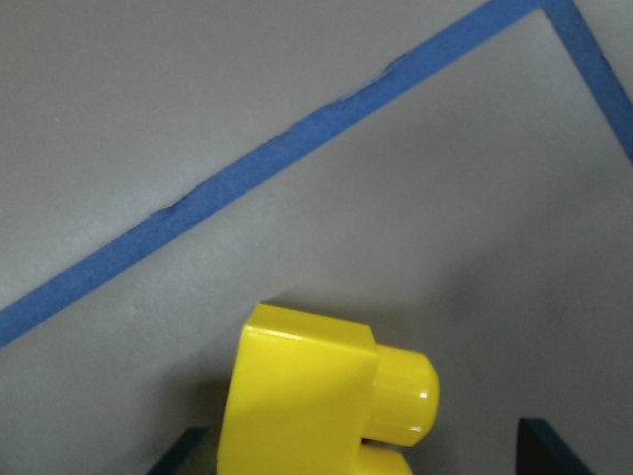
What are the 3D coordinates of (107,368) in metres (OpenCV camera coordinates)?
(-0.069, 0.043, 0.167)

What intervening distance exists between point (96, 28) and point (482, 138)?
128 millimetres

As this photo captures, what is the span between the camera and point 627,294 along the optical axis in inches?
6.61

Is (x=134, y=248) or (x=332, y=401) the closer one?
(x=332, y=401)

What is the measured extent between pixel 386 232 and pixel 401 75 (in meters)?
0.051

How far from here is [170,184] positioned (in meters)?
0.164

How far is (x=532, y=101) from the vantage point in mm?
164

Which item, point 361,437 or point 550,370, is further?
point 550,370

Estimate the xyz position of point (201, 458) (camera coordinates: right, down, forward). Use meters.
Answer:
(-0.031, 0.059, 0.134)

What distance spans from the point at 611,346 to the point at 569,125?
0.076 meters

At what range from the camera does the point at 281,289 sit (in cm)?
16.6

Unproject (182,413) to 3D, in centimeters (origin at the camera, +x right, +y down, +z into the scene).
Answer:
(-4.4, 5.8, 16.8)

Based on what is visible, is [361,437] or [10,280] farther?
[10,280]

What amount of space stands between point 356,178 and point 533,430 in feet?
0.295

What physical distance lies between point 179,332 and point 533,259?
120 mm

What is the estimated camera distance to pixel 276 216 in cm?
16.5

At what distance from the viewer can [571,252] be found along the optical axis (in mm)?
167

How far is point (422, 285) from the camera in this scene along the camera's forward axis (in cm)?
16.7

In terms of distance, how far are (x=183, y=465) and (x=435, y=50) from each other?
0.462ft

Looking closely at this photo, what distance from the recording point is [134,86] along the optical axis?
0.162 m

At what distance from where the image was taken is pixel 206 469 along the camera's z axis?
13.9cm
